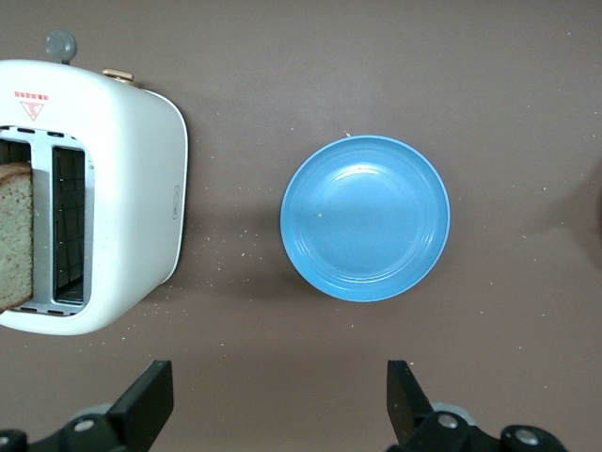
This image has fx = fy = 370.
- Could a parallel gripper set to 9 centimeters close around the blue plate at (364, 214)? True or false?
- false
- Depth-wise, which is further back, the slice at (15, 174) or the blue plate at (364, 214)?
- the blue plate
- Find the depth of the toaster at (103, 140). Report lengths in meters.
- 0.275 meters
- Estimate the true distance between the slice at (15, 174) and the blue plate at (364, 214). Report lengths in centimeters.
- 33.8 centimeters
